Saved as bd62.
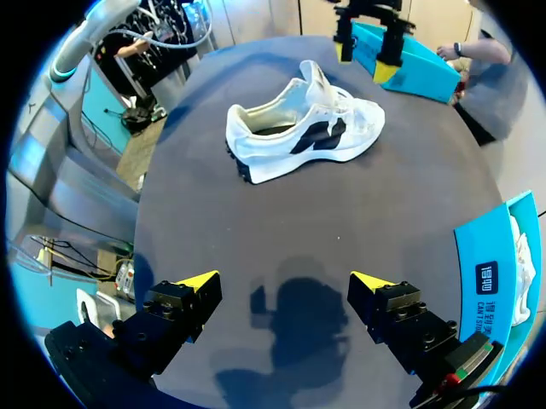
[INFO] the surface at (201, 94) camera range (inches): 16.6
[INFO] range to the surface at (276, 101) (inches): 9.3
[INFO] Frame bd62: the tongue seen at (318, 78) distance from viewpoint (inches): 8.4
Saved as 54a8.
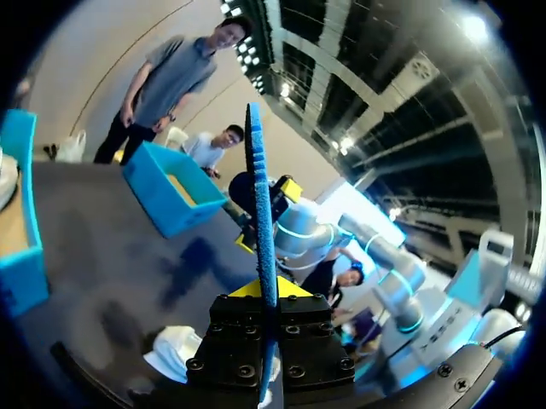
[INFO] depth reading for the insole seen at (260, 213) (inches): 3.1
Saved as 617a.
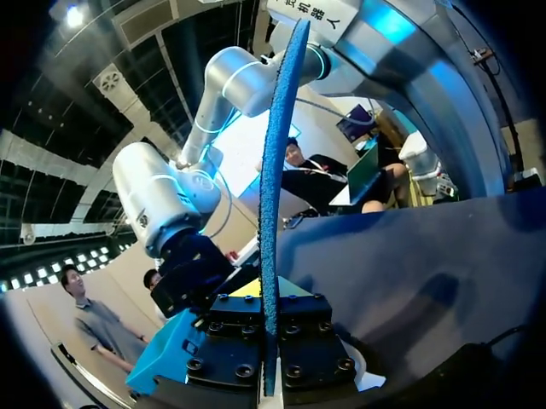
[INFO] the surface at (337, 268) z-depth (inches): 14.9
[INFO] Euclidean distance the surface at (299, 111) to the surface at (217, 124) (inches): 86.4
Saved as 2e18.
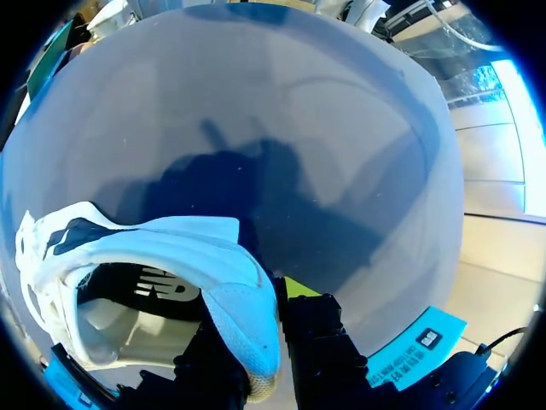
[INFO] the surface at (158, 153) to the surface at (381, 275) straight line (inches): 11.7
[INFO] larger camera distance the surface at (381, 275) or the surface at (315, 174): surface at (381, 275)
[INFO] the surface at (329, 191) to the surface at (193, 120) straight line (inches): 5.7
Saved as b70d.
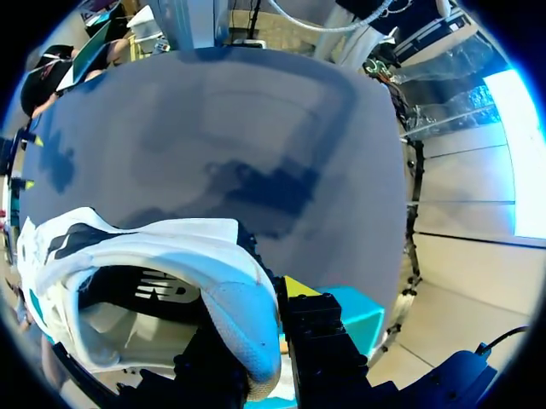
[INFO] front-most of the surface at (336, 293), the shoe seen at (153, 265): shoe seen at (153, 265)
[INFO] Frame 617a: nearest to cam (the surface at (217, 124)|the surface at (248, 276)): surface at (248, 276)
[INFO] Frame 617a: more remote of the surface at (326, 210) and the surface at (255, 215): surface at (255, 215)
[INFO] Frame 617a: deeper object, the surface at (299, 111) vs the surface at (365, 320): surface at (299, 111)
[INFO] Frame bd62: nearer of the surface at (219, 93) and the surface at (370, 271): surface at (370, 271)
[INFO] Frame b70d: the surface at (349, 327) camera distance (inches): 10.1
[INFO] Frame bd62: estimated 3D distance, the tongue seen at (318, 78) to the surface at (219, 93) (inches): 13.3
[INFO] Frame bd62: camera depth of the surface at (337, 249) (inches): 9.7
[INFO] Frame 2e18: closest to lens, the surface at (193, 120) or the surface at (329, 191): surface at (193, 120)
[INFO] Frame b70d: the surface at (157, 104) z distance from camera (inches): 12.3
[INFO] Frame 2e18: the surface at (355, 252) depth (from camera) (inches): 7.4
